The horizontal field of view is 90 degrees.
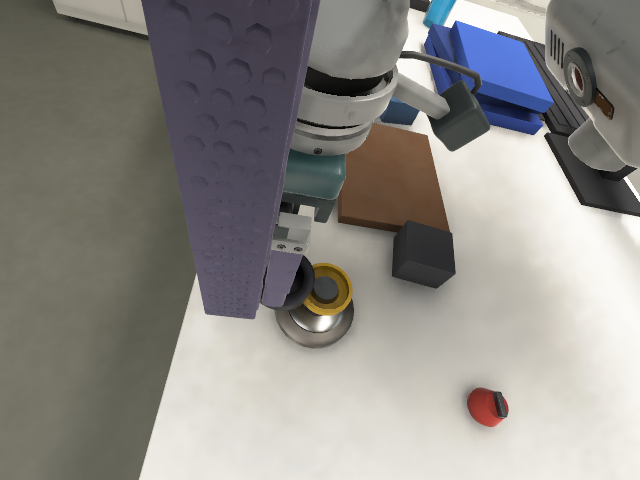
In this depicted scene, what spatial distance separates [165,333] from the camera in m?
1.04

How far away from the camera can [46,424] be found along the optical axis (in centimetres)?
85.8

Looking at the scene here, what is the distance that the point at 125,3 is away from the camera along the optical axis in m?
1.69

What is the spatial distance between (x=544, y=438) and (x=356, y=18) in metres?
0.49

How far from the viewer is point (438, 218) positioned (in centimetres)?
51.2

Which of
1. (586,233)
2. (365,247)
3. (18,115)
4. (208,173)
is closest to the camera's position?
(208,173)

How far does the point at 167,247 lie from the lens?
1.21 metres

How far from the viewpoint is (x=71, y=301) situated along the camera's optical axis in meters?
1.03

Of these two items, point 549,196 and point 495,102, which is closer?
point 549,196

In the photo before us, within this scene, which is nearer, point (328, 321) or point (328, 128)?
point (328, 128)

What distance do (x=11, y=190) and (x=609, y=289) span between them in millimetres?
1787

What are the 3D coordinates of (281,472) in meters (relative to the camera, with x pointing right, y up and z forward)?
(-0.037, -0.223, 0.306)

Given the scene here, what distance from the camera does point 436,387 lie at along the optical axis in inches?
15.13

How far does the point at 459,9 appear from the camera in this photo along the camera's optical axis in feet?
3.71

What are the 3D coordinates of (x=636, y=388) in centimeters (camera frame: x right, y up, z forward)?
(44.6, -20.9, 44.9)

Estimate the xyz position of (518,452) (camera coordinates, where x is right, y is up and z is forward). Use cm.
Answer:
(22.8, -24.4, 36.6)

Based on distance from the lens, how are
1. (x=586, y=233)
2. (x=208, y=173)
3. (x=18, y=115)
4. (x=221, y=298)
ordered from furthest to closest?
(x=18, y=115), (x=586, y=233), (x=221, y=298), (x=208, y=173)

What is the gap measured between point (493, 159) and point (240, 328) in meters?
0.61

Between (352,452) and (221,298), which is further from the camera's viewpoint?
(352,452)

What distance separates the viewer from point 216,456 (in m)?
0.30

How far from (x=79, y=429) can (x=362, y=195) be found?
3.284 feet

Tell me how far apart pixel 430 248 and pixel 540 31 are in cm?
202.1

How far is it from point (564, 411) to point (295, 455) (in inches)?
13.69
